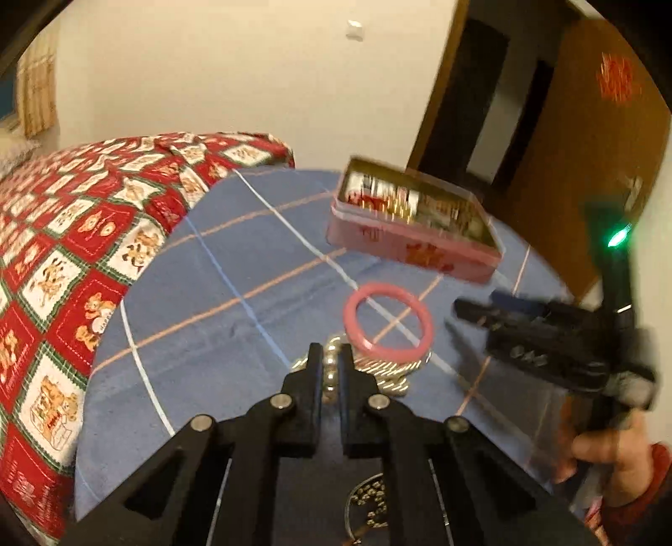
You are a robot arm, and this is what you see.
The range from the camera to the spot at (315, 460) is 4.9 in.
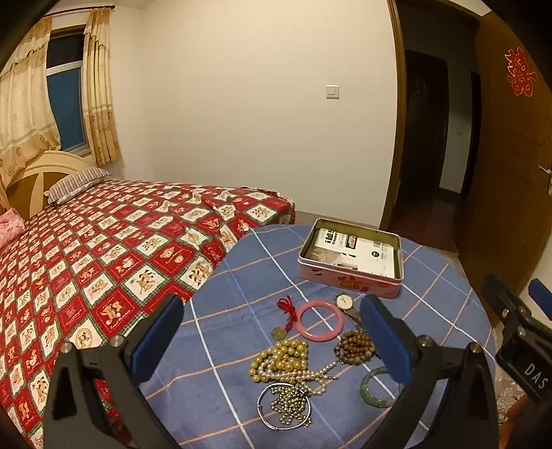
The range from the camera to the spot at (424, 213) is 73.6 in.
